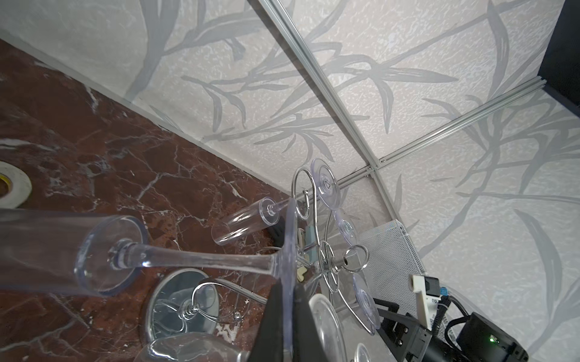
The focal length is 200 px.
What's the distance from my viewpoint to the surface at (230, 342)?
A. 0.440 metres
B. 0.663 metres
A
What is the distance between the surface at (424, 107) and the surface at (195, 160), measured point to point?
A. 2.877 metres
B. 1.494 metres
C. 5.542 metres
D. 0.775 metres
D
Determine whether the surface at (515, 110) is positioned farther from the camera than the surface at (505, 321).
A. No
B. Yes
B
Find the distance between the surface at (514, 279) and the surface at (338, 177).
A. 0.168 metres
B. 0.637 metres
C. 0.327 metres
B
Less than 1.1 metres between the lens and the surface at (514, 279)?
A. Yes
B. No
A
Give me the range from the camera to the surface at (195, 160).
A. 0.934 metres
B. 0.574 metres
B
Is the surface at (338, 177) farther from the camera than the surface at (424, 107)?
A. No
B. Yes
B
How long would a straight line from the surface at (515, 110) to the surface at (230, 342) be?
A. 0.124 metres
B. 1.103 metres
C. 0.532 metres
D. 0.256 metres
B
